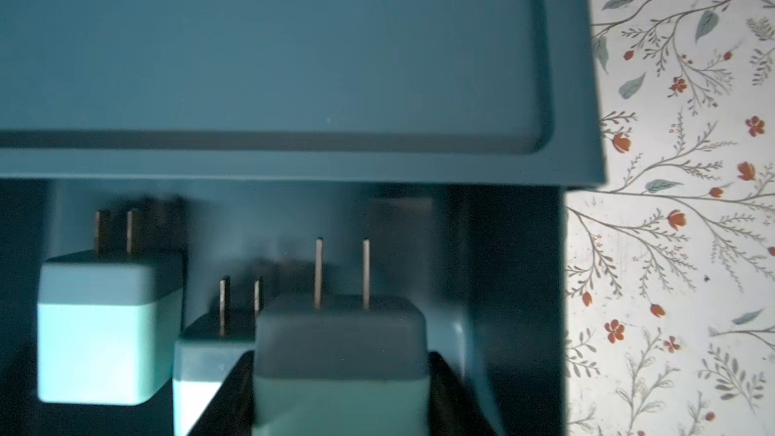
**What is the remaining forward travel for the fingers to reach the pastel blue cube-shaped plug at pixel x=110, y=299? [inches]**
0.8 inches

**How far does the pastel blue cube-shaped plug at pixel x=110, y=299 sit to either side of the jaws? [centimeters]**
8.1 centimeters left

